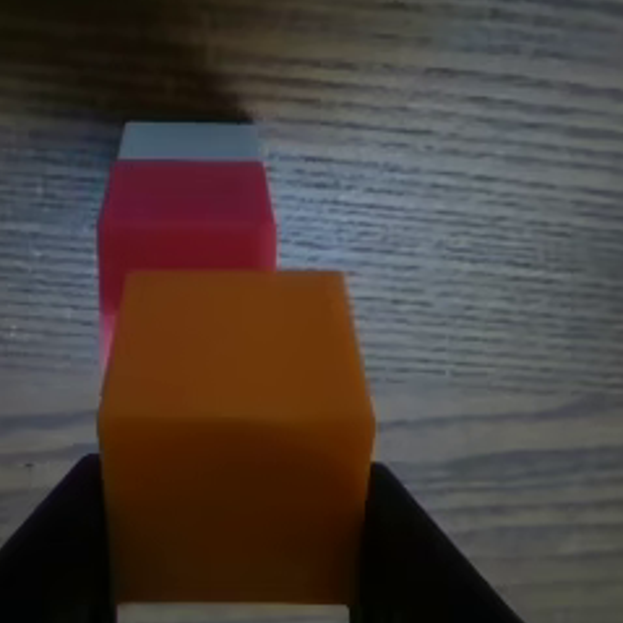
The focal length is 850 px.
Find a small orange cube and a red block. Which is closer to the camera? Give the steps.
Small orange cube: at (235, 407), depth ≈ 7.9 cm
Red block: at (183, 209), depth ≈ 12.3 cm
Comparison: 7.9 < 12.3
Closer to the camera: small orange cube
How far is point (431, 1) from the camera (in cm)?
15.9
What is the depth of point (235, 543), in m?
0.08
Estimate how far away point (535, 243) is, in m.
0.18
